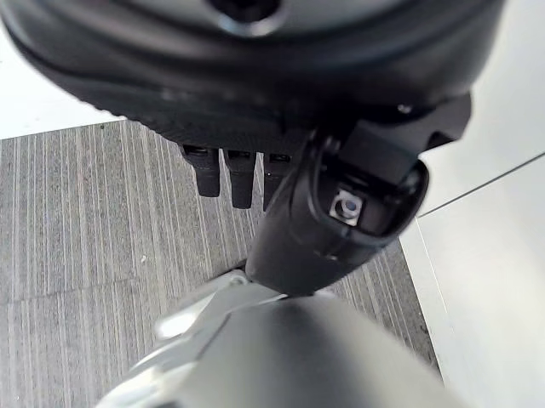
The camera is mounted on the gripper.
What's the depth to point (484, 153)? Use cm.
Approximately 37 centimeters
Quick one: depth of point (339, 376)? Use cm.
Approximately 8 centimeters
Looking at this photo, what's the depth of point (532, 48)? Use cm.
Approximately 28 centimeters
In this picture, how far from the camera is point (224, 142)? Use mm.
Approximately 75 millimeters
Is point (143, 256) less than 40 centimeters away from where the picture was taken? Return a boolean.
False
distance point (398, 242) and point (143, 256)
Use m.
Approximately 0.62 meters
